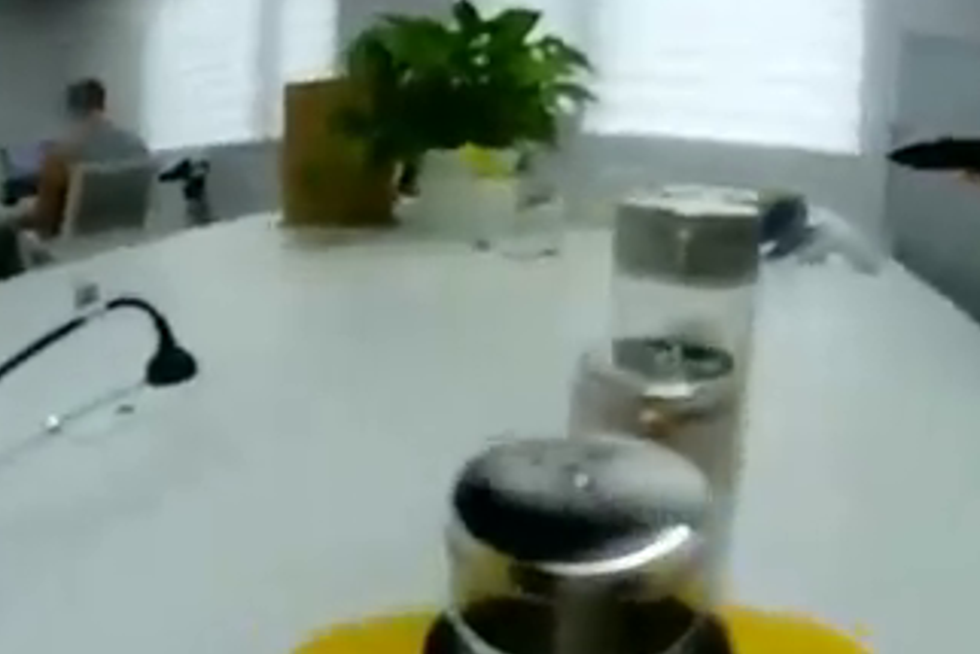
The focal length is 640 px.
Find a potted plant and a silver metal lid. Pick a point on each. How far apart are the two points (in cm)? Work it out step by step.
Potted plant: pixel (464, 92), depth ≈ 87.2 cm
Silver metal lid: pixel (573, 533), depth ≈ 9.2 cm
Gap in the image plane ≈ 42.1 cm
Depth gap = 87.2 − 9.2 = 78.0 cm
Distance = √(gap in the image plane² + depth gap²) = √(42.1² + 78.0²) = 88.6 cm
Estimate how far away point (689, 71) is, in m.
2.36
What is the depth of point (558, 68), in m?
0.91
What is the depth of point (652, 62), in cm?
239.0
